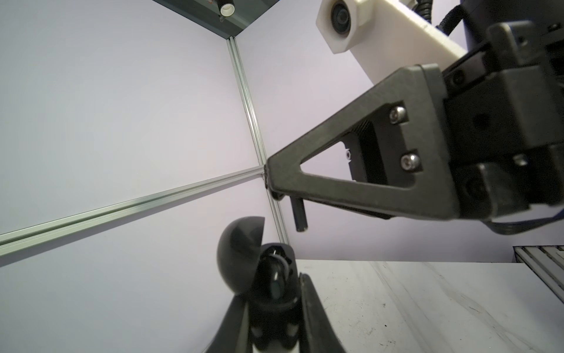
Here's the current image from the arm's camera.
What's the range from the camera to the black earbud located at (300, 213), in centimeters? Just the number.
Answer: 9.8
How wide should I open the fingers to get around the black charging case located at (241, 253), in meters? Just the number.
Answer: 0.020
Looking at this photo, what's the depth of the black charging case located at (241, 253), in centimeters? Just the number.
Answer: 8.2
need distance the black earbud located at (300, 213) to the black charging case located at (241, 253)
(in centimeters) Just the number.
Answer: 3.3
